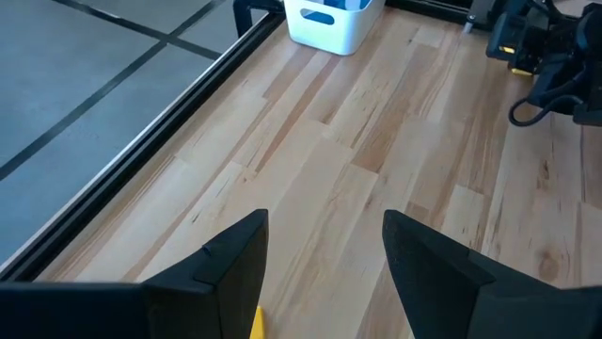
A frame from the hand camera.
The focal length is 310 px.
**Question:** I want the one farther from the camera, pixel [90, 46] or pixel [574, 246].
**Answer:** pixel [90, 46]

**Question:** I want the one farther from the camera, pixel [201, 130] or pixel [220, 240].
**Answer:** pixel [201, 130]

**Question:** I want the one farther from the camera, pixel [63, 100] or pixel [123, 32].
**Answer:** pixel [123, 32]

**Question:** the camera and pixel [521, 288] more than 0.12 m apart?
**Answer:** no

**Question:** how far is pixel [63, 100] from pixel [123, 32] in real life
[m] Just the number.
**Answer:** 0.664

